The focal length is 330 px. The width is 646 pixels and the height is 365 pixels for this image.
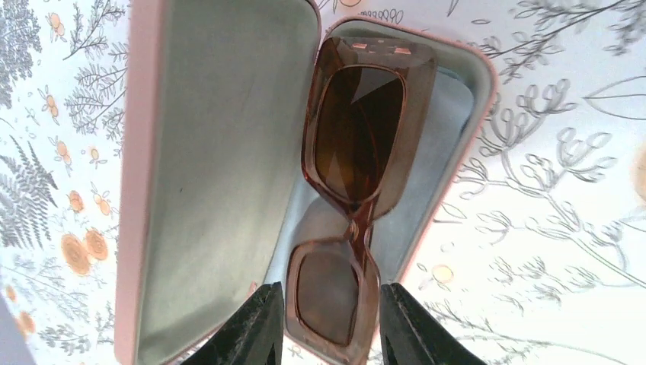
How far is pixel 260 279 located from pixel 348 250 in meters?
0.083

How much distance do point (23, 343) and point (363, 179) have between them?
51.0 cm

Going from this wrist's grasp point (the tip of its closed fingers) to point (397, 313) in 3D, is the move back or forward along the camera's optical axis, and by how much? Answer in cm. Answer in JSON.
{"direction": "back", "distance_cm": 2.3}

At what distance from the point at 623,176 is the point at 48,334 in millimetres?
509

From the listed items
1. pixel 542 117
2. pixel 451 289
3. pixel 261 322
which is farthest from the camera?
pixel 451 289

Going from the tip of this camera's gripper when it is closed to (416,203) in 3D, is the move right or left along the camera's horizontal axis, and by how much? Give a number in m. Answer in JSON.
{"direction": "right", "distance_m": 0.039}

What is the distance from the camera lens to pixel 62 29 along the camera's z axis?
0.226 metres

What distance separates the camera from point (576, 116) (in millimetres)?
116

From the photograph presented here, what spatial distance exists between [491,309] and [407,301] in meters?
0.092

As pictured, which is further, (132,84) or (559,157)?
(559,157)

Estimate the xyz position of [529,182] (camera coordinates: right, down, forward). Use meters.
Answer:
(0.080, 0.000, 0.127)

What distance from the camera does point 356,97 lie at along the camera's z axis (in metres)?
0.123

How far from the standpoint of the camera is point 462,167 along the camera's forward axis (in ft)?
0.449

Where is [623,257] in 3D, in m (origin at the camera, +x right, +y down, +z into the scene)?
(0.110, 0.028, 0.120)

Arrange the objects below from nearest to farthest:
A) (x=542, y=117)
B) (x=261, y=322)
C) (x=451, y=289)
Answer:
(x=261, y=322)
(x=542, y=117)
(x=451, y=289)

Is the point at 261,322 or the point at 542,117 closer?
the point at 261,322

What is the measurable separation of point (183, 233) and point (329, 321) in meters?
0.076

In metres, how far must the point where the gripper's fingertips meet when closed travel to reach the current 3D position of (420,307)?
0.030

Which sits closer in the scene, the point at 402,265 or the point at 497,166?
the point at 497,166

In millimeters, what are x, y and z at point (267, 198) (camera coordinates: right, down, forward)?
(-30, 9, 171)

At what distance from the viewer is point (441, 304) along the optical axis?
0.155 metres

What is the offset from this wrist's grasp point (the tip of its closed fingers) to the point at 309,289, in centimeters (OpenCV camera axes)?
(-0.9, 1.5, 5.7)

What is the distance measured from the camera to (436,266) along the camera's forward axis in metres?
0.152

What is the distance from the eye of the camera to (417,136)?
0.118 metres

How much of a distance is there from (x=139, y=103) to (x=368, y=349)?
0.139m

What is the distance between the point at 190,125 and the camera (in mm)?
109

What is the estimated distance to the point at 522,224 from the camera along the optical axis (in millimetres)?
132
